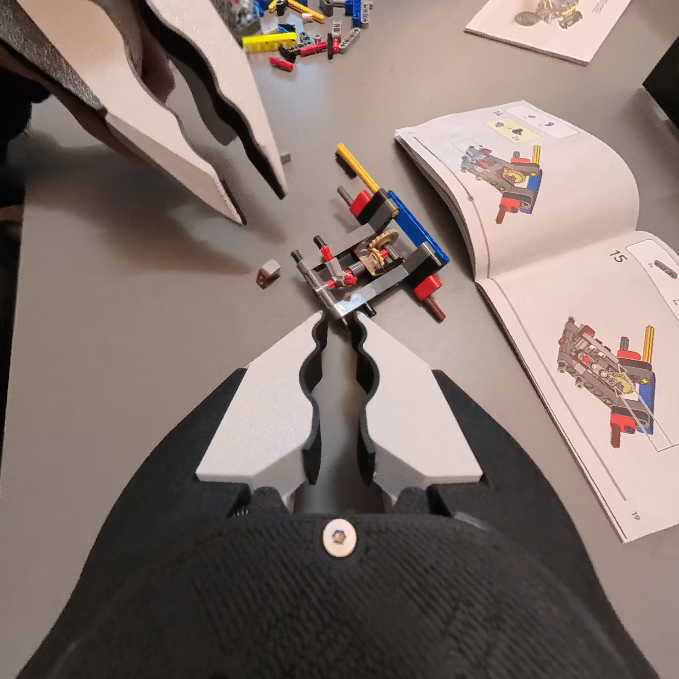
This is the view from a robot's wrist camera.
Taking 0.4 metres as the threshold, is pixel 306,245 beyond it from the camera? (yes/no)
no
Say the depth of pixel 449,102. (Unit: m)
0.221 metres
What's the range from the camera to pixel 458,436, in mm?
72 millimetres
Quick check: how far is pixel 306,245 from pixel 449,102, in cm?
16.6 centimetres
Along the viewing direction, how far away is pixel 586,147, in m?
0.172 metres
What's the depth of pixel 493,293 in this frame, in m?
0.162 metres
